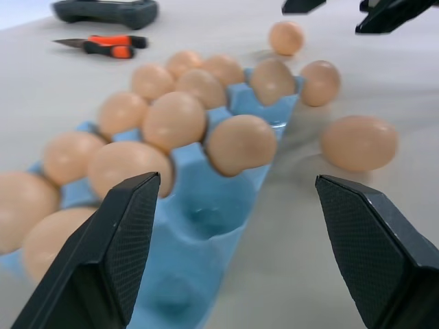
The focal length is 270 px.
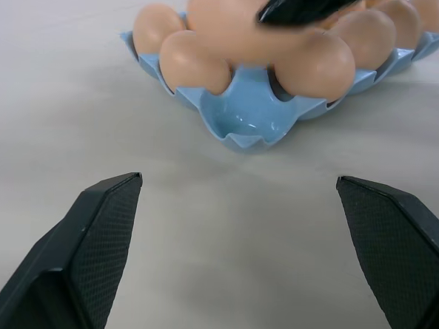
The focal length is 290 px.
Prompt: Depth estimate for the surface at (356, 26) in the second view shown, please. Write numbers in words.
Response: Sixteen centimetres

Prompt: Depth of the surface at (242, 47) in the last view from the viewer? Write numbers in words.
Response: Thirteen centimetres

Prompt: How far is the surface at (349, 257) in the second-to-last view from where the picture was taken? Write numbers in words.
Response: Eight centimetres

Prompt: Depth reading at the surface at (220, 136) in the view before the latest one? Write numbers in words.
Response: Fifteen centimetres

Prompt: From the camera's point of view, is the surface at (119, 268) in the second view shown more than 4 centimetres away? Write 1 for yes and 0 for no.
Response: 1

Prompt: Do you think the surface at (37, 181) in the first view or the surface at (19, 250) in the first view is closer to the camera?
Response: The surface at (19, 250) in the first view

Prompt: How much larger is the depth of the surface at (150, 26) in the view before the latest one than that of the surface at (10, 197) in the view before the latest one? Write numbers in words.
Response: Thirty-two centimetres

